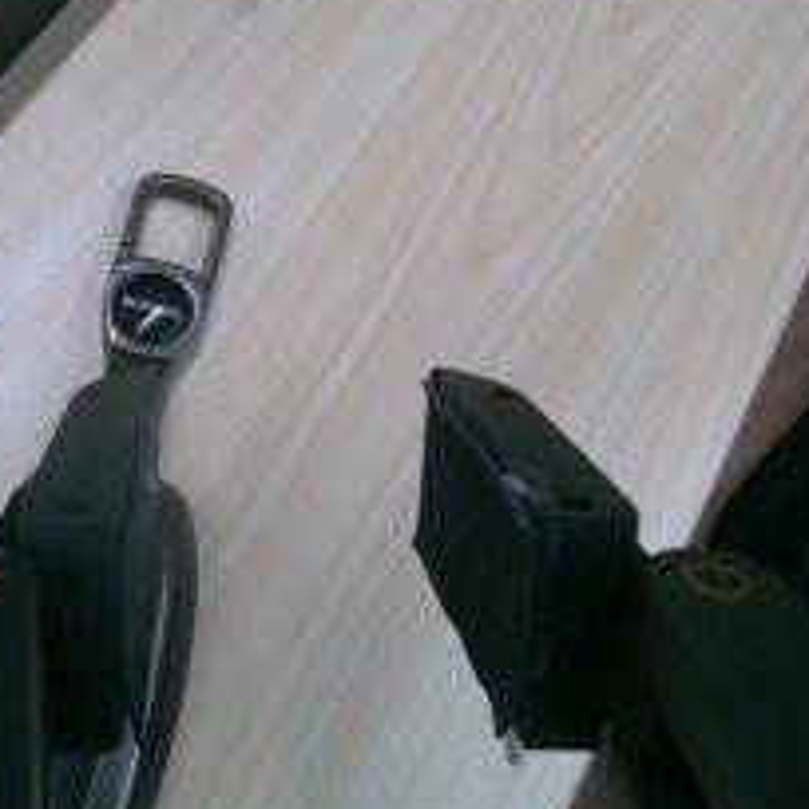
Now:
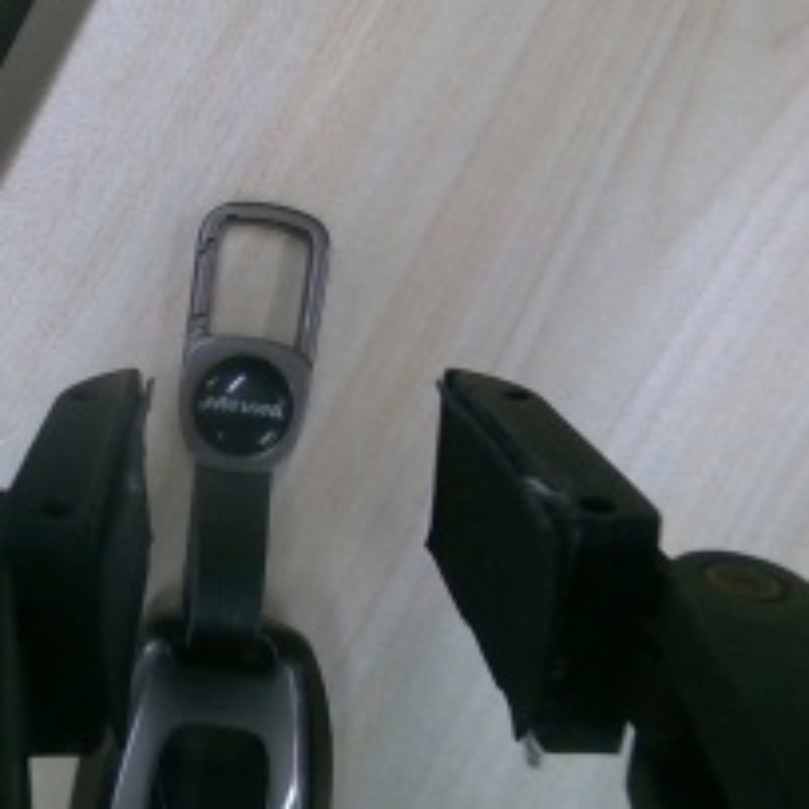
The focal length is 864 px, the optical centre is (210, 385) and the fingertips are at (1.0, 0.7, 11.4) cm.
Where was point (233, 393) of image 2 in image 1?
[147, 297]
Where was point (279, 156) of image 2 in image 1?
[202, 157]
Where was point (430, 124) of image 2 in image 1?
[312, 155]
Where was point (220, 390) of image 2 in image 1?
[136, 295]
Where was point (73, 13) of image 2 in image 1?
[64, 48]
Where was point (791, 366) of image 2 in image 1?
[580, 364]
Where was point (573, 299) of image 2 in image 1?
[414, 289]
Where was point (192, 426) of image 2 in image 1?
[109, 317]
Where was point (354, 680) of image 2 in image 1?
[225, 571]
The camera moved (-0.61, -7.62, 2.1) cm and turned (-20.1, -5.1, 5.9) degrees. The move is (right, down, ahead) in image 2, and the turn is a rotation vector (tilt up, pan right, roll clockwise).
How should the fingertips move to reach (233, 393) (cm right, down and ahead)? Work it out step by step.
Match in image 1: (147, 297)
Lens distortion: small
With the camera's turn undone = (147, 297) rotated by (20.1, 5.1, -5.9) degrees = (196, -30)
Disparity in y = -30 - 393 = -423 px
Pixels from centre = -30 - 385 = -415 px
Depth = (focal length * move down - pixels from centre * move ahead) / disparity = (864 * (-7.62) - (-415) * 2.1) / (-423) = (-6583.68 - (-871.5)) / (-423) = -5712.18 / (-423) = 13.5 cm
Right of the camera = (x - centre x) * depth / focal length = (233 - 210) * 13.5 / 864 = 0.4 cm
Down from the camera = (y - centre y) * depth / focal length = (393 - 385) * 13.5 / 864 = 0.1 cm
From the fingertips = (right, down, depth) - fingertips = (0.4, 0.1, 13.5) - (1.0, 0.7, 11.4) = (-0.6, -0.6, 2.1) cm
Between the fingers? no
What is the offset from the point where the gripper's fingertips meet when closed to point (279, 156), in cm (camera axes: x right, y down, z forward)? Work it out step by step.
Match in image 1: (202, 157)
Lens distortion: small
With the camera's turn undone = (202, 157) rotated by (20.1, 5.1, -5.9) degrees = (240, -220)
Disparity in y = -220 - 156 = -376 px
Pixels from centre = -220 - 385 = -605 px
Depth = (focal length * move down - pixels from centre * move ahead) / disparity = (864 * (-7.62) - (-605) * 2.1) / (-376) = (-6583.68 - (-1270.5)) / (-376) = -5313.18 / (-376) = 14.1 cm
Right of the camera = (x - centre x) * depth / focal length = (279 - 210) * 14.1 / 864 = 1.1 cm
Down from the camera = (y - centre y) * depth / focal length = (156 - 385) * 14.1 / 864 = -3.7 cm
From the fingertips = (right, down, depth) - fingertips = (1.1, -3.7, 14.1) - (1.0, 0.7, 11.4) = (0.1, -4.4, 2.7) cm
Between the fingers? no
